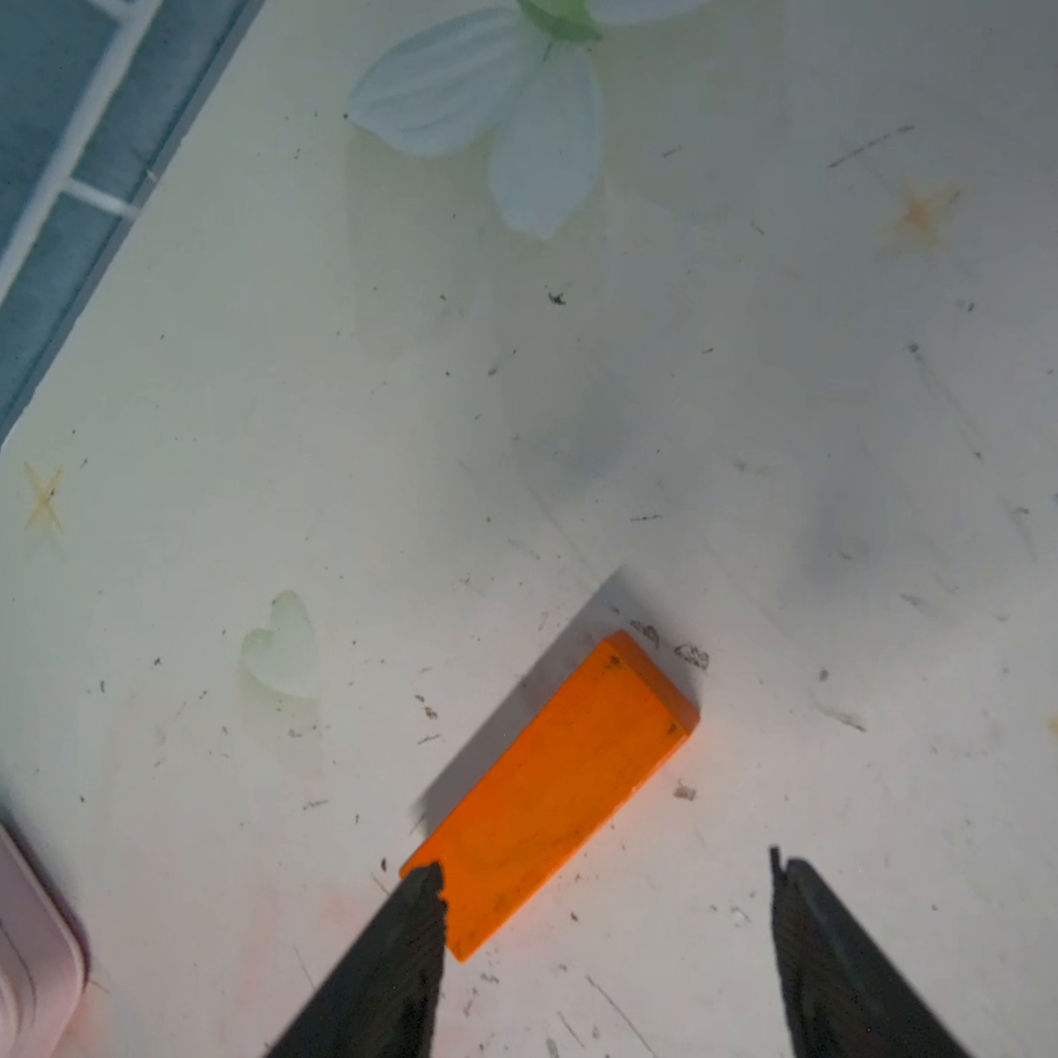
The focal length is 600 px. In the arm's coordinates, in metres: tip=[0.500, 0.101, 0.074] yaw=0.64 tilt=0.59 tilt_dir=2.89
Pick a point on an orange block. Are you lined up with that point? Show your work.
Orange block: pixel (618, 718)
Spot straight below the gripper: (686, 768)
Offset right in the image ≈ -0.013 m
Offset up in the image ≈ 0.013 m
Image right, in the arm's axes = (cos(yaw), sin(yaw)) = (cos(0.64), sin(0.64)) = (0.802, 0.597)
Image up, in the arm's axes = (-sin(yaw), cos(yaw)) = (-0.597, 0.802)
Move = offset right · image right + offset up · image up = -0.013 · (0.802, 0.597) + 0.013 · (-0.597, 0.802) = (-0.018, 0.003) m
New position = tip + move = (0.500, 0.101) + (-0.018, 0.003) = (0.482, 0.104) m
Distance to move = √((-0.018)² + 0.003²) = 0.018 m
Lined up (within 0.02 m)? 0.018 < 0.02, so yes
